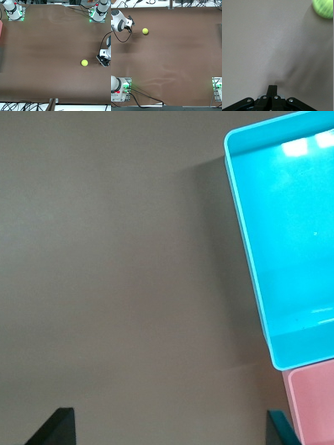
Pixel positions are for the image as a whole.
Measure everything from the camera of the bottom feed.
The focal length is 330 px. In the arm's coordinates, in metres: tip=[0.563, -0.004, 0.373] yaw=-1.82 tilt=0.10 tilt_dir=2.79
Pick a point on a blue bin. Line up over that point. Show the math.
Blue bin: at (328, 247)
Spot straight below the gripper: (188, 287)
Gap right in the image ≈ 0.223 m
Gap up in the image ≈ 0.061 m
Image right, in the arm's axes = (cos(yaw), sin(yaw)) = (cos(-1.82), sin(-1.82)) = (-0.247, -0.969)
Image up, in the arm's axes = (-sin(yaw), cos(yaw)) = (0.969, -0.247)
Move = gap right · image right + gap up · image up = 0.223 · (-0.247, -0.969) + 0.061 · (0.969, -0.247) = (0.004, -0.231) m
Target = tip + move = (0.563, -0.004) + (0.004, -0.231) = (0.567, -0.235) m
Length of the move = √(0.004² + (-0.231)²) = 0.231 m
Lined up before moving (within 0.02 m)? 0.231 ≥ 0.02, so no
